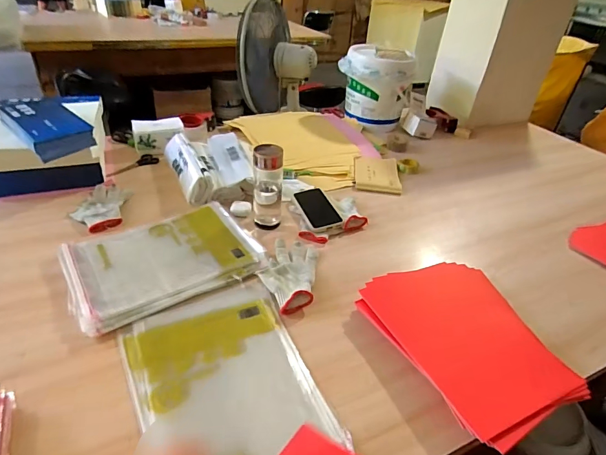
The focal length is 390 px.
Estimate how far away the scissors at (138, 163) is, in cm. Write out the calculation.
Opposite edges: (107, 174), (159, 160)
Actual size parallel to the image plane ≈ 15.3 cm
Size in pixels = √((159 - 107)² + (174 - 160)²) = 54 px
Depth = focal length × actual size / size in pixels = 390 × 15.3 / 54 = 110.5 cm
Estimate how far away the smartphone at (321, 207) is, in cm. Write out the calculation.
Opposite edges: (304, 190), (329, 230)
Actual size parallel to the image plane ≈ 11.5 cm
Size in pixels = √((329 - 304)² + (230 - 190)²) = 47 px
Depth = focal length × actual size / size in pixels = 390 × 11.5 / 47 = 95.4 cm
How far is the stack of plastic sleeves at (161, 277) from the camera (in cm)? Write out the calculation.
Opposite edges: (68, 298), (261, 245)
Actual size parallel to the image plane ≈ 40.3 cm
Size in pixels = √((261 - 68)² + (298 - 245)²) = 200 px
Depth = focal length × actual size / size in pixels = 390 × 40.3 / 200 = 78.6 cm
